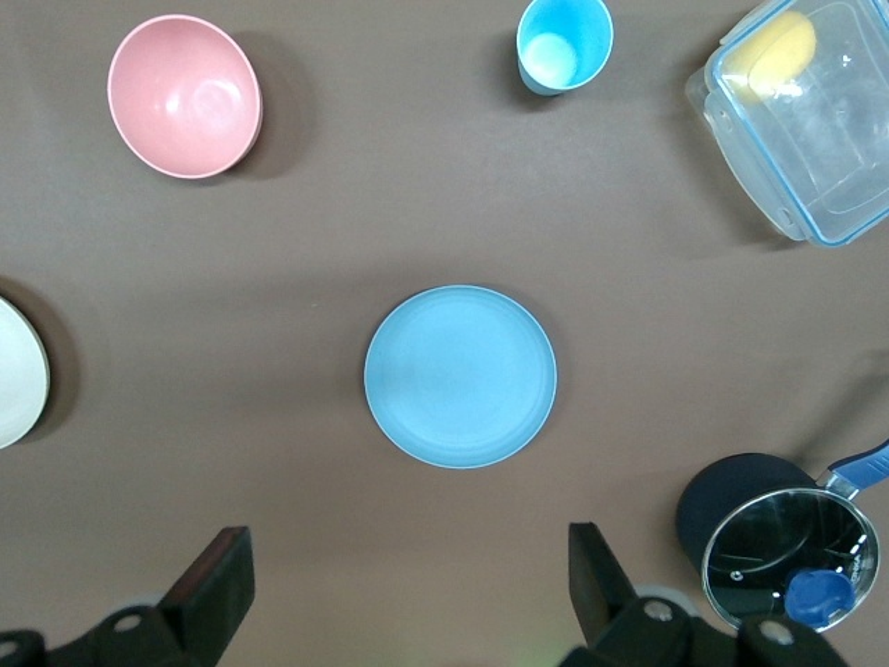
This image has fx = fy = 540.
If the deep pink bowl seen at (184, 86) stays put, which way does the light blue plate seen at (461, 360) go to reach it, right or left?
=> Left.
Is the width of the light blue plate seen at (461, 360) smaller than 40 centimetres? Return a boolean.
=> True
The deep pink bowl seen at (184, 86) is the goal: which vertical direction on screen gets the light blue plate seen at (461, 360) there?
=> Up.
